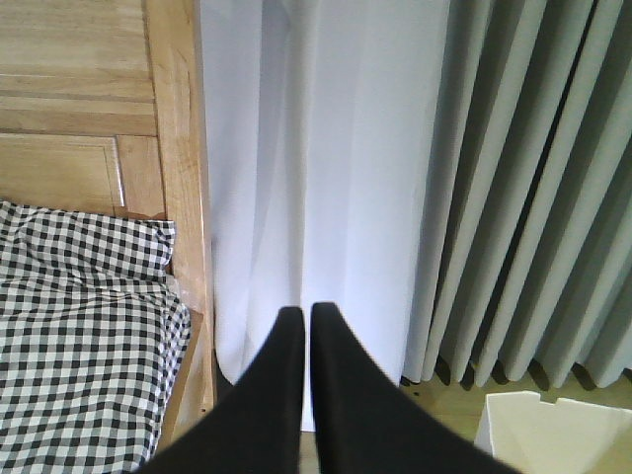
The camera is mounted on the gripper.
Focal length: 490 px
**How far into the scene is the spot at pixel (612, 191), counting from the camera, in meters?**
1.08 m

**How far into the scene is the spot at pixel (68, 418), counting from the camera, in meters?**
0.57 m

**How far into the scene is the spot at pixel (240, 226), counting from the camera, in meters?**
0.94 m

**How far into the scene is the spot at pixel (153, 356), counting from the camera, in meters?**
0.66 m

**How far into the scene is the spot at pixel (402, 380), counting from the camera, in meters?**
1.32 m

